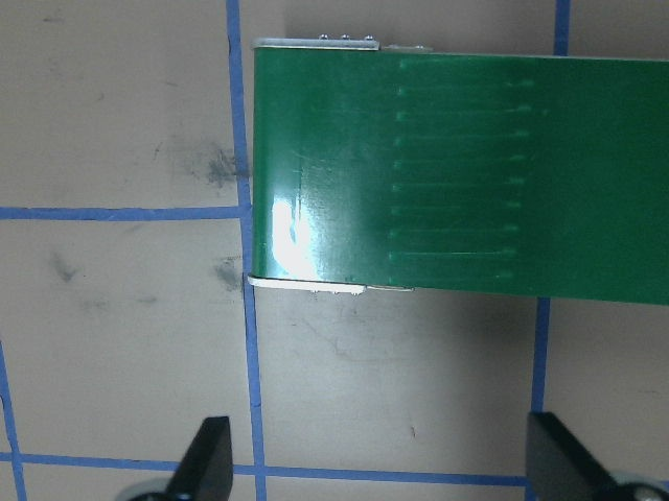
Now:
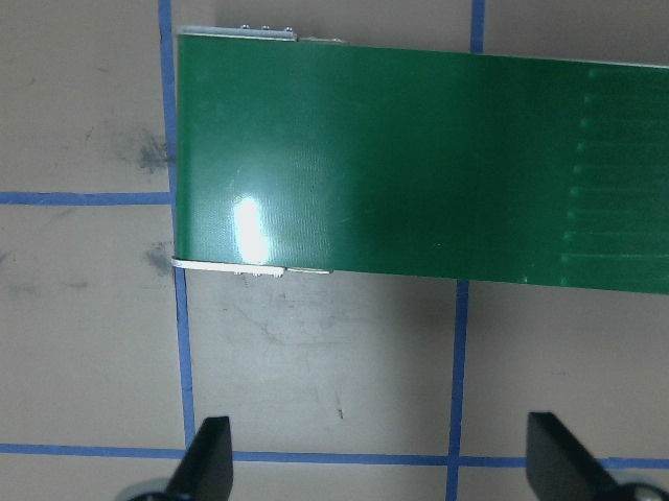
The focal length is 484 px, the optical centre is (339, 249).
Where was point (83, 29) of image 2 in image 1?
[151, 43]
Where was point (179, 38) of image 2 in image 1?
[255, 51]
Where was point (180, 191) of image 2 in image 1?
[256, 208]
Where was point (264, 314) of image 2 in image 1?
[334, 330]
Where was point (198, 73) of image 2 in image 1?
[275, 87]
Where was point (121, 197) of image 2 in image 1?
[190, 212]
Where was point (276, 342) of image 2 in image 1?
[346, 358]
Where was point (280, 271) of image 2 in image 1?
[359, 290]
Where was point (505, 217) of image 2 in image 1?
[601, 231]
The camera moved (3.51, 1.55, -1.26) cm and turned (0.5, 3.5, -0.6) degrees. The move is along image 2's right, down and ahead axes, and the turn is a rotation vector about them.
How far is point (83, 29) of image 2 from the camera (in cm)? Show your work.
Match in image 1: (151, 43)
Lens distortion: small
Corrected for the turn = (151, 43) rotated by (-0.5, -3.5, 0.6) degrees = (119, 41)
Shift in x = 119 - 83 = 36 px
Pixels from centre = 119 - 339 = -220 px
Depth = (focal length × move right - pixels from centre × move ahead) / shift = (484 × 3.51 - (-220) × (-1.26)) / 36 = (1698.84 - 277.2) / 36 = 1421.64 / 36 = 39.5 cm
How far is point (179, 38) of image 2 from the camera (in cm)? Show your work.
Match in image 1: (255, 51)
Lens distortion: small
Corrected for the turn = (255, 51) rotated by (-0.5, -3.5, 0.6) degrees = (227, 52)
Shift in x = 227 - 179 = 48 px
Pixels from centre = 227 - 339 = -112 px
Depth = (focal length × move right - pixels from centre × move ahead) / shift = (484 × 3.51 - (-112) × (-1.26)) / 48 = (1698.84 - 141.12) / 48 = 1557.72 / 48 = 32.5 cm
